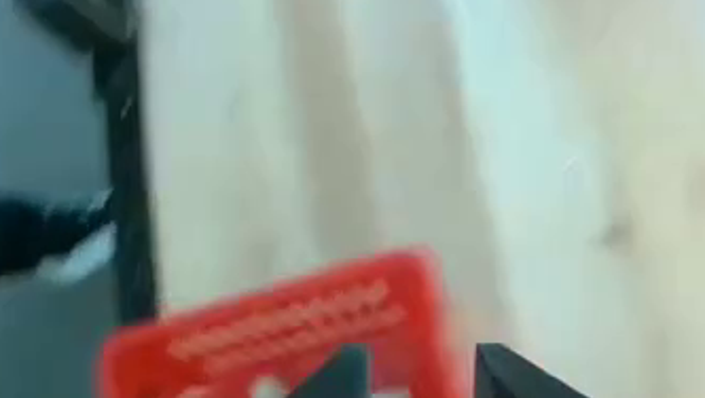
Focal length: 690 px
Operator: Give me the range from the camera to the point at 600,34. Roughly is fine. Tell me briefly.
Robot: Estimated at 27 centimetres.
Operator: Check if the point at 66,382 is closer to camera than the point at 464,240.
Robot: No
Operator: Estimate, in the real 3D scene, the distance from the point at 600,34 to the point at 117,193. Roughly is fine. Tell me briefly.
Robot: Close to 21 centimetres.
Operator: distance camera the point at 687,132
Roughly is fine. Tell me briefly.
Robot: Approximately 25 centimetres.
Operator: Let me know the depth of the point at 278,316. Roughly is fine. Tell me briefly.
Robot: I'd say 22 centimetres.
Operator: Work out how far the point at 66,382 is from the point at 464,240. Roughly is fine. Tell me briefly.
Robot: Around 105 centimetres.
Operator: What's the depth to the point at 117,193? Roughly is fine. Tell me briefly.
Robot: Somewhere near 31 centimetres.
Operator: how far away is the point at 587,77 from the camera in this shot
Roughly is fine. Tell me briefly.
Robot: The camera is 27 centimetres from the point at 587,77.
